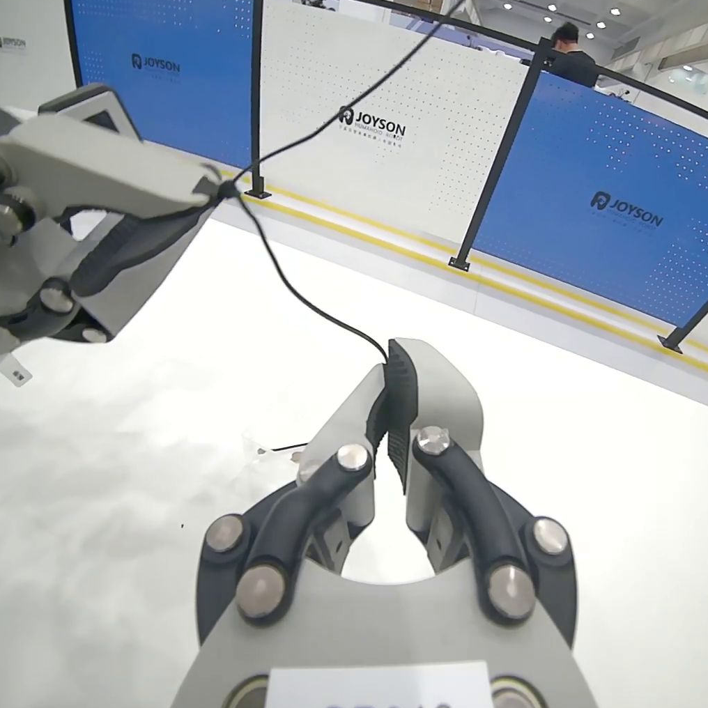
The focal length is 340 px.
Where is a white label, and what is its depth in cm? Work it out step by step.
Position in the image: (458, 688)
Edges: (267, 688), (490, 688)
Span in pixels = 490 - 267 = 223 px
Actual span ≈ 3.3 cm
Depth = focal length × actual span / span in pixels = 340 × 3.3 / 223 = 5.0 cm
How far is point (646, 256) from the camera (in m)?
1.809
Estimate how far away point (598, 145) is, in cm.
154.7
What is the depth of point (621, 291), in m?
1.984
